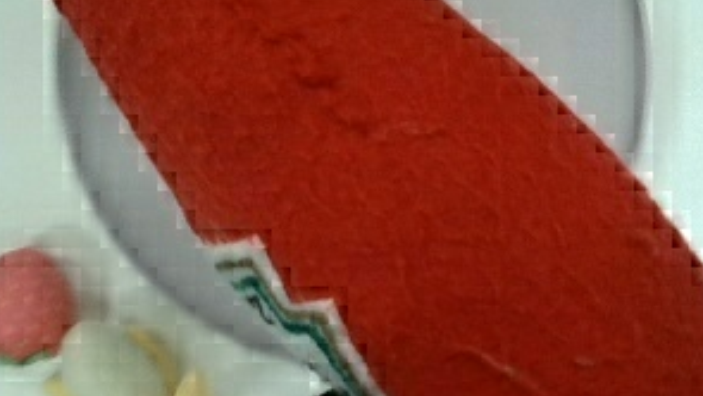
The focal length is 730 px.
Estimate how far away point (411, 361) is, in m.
0.113
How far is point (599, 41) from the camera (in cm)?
33.8
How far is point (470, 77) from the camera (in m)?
0.111
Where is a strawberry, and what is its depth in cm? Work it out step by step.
Pixel: (25, 308)
Edge pixels: (25, 249), (25, 361)
Apparent size = 361 - 249 = 112 px
True size ~ 4.5 cm
Distance = focal length * true size / apparent size = 730 * 4.5 / 112 = 29.3 cm
